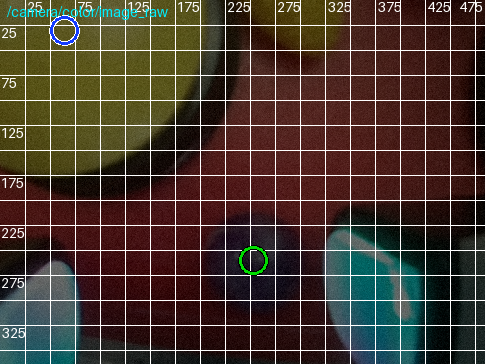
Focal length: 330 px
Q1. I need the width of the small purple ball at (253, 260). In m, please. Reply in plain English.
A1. The true width of the small purple ball at (253, 260) is 0.025 metres.

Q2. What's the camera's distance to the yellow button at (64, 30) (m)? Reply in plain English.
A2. Along the camera's viewing axis, the yellow button at (64, 30) is 0.067 metres out.

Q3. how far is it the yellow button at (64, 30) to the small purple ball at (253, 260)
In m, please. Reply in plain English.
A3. Going straight from the yellow button at (64, 30) to the small purple ball at (253, 260) covers 0.067 metres.

